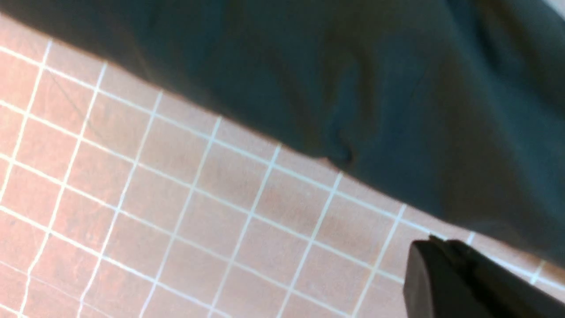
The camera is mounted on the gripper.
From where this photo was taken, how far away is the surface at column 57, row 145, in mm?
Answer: 309 millimetres
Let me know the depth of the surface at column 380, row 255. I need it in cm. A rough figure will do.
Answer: 28 centimetres
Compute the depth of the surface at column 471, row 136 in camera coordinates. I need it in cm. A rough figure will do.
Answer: 26 centimetres
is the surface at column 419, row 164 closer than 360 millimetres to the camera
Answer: Yes
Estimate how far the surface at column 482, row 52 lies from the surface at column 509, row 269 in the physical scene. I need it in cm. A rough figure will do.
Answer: 14 centimetres
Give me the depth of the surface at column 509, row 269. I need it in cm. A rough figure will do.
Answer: 27 centimetres
